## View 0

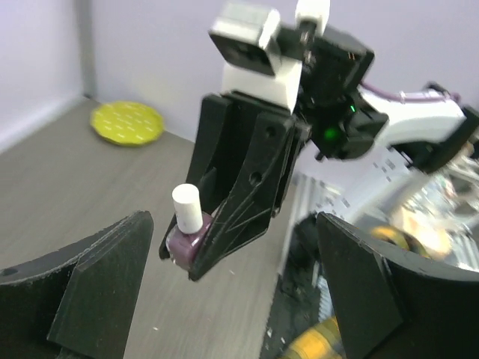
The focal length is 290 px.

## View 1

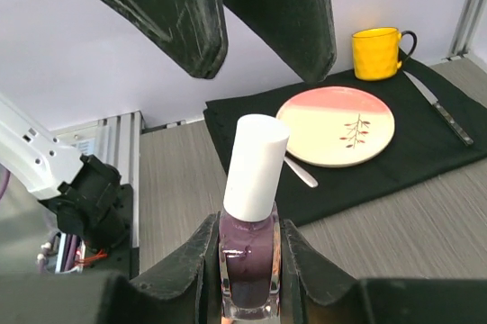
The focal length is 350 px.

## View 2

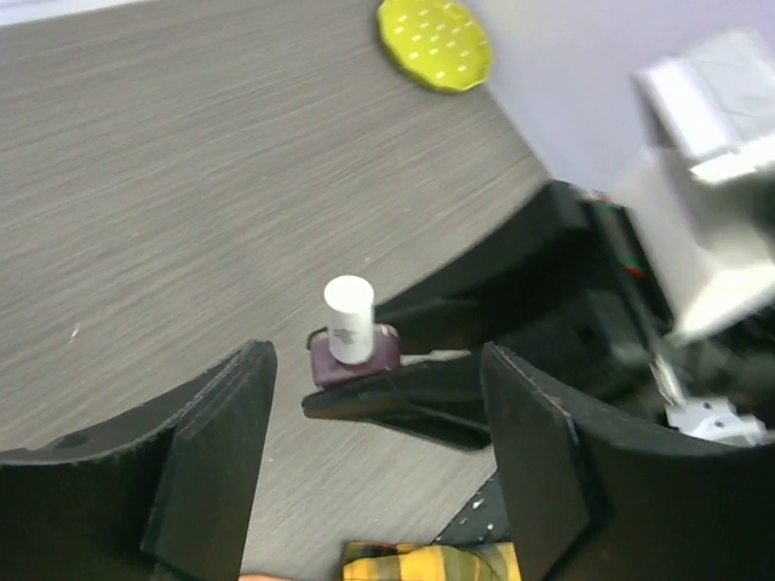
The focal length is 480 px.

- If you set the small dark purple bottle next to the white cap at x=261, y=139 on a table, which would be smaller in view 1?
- The white cap
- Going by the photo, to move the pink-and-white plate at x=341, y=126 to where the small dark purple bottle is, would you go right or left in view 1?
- Left
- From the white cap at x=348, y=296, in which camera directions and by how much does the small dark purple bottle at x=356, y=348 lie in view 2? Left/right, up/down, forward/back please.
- 0.002 meters right; 0.018 meters down; 0.013 meters forward
